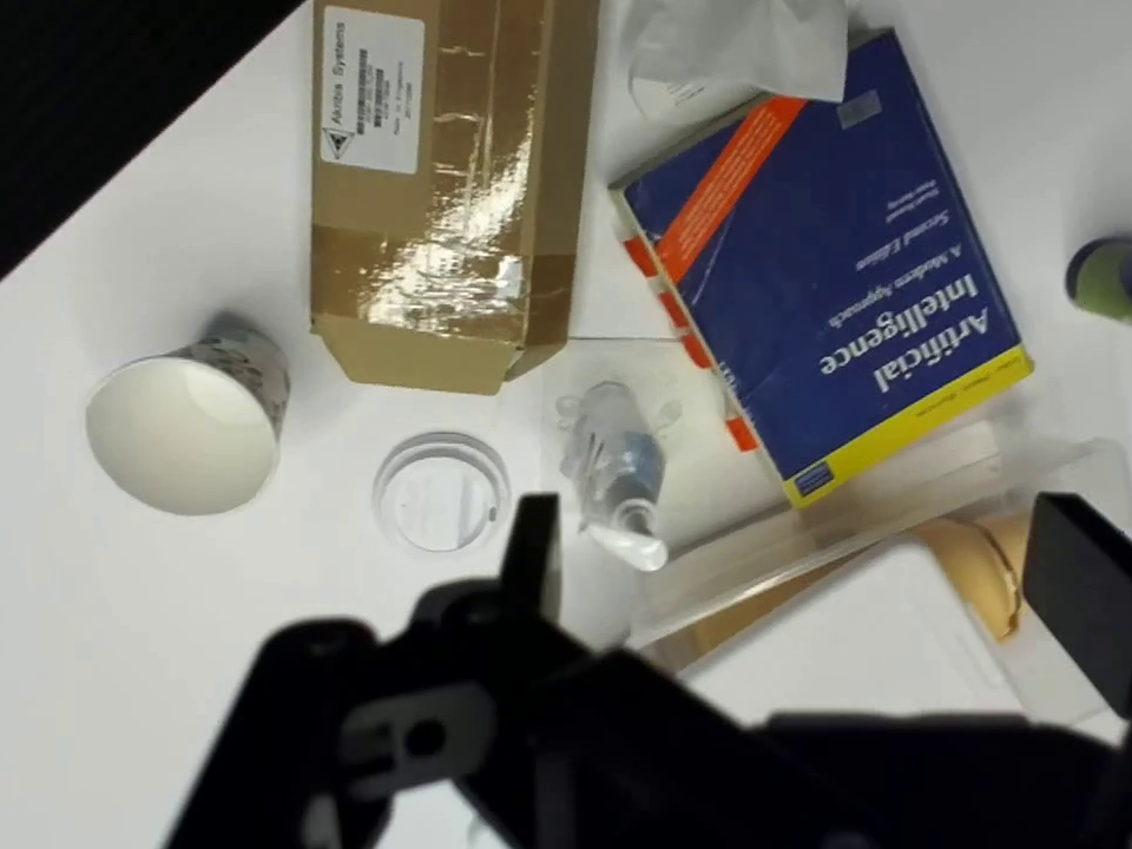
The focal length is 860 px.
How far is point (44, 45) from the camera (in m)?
1.088
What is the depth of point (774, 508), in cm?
62.6
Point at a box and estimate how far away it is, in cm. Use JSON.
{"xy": [451, 98], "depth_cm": 45.4}
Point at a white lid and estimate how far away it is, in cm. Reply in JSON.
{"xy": [440, 481], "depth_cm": 56.6}
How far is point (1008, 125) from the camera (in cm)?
56.1
